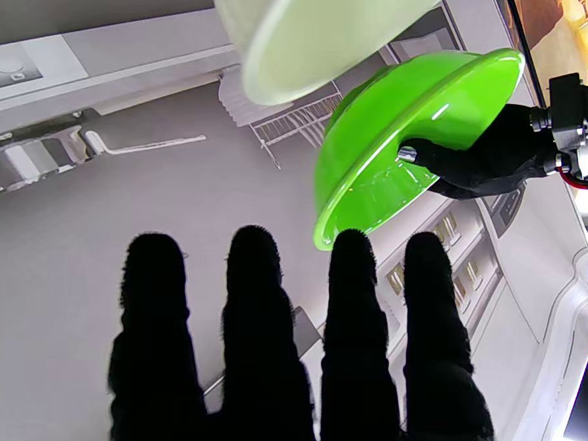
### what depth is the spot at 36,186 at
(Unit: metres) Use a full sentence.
Seen from the camera, the spot at 36,186 lies at a depth of 0.410 m.

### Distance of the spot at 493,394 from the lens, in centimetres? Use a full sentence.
The spot at 493,394 lies at roughly 75.7 cm from the camera.

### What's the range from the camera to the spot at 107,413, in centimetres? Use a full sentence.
The estimated depth of the spot at 107,413 from the camera is 39.7 cm.

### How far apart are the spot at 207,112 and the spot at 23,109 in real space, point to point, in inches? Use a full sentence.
distance from the spot at 207,112 to the spot at 23,109 is roughly 7.9 in

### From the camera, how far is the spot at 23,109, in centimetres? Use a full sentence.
In camera coordinates, the spot at 23,109 has a depth of 41.6 cm.

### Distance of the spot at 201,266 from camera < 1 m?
Yep

